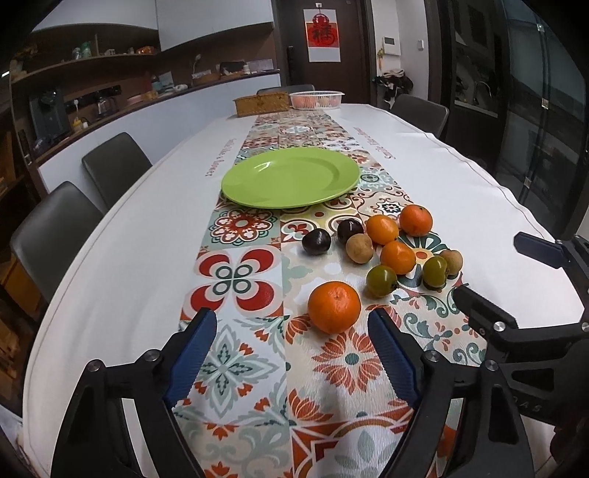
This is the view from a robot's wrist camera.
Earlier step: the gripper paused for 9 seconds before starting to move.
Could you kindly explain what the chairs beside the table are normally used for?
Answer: They are normally used for sitting on.
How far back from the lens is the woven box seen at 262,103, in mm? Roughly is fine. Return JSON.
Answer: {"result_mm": 893}
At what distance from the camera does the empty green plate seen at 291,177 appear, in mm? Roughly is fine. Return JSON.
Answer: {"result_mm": 360}
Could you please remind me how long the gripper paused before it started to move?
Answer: 9 seconds
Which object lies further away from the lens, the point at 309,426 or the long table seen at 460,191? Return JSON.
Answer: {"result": "long table seen at 460,191"}
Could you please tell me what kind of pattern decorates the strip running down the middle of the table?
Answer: A colourful floral tile pattern
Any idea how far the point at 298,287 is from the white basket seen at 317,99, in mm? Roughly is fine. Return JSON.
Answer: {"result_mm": 964}
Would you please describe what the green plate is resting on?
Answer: The green plate is on the patterned runner on the table.
